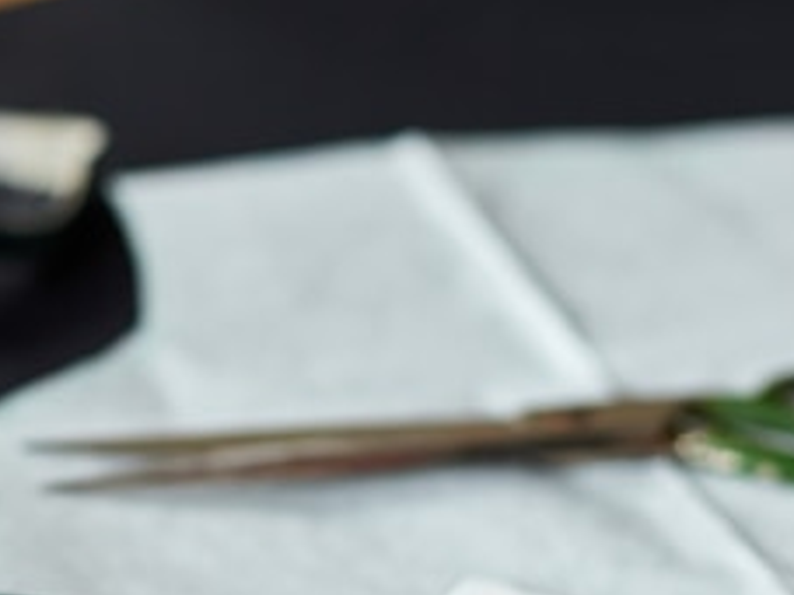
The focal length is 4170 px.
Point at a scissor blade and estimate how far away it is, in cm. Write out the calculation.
Pixel: (369, 449)
Edges: (40, 449), (683, 428)
Size in pixels = sqrt((683 - 40)^2 + (449 - 428)^2) = 643 px
Real size: about 12.8 cm
Depth = focal length * real size / size in pixels = 4170 * 12.8 / 643 = 83.0 cm
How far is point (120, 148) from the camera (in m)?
0.985
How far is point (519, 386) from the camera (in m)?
0.876
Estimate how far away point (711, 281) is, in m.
0.910
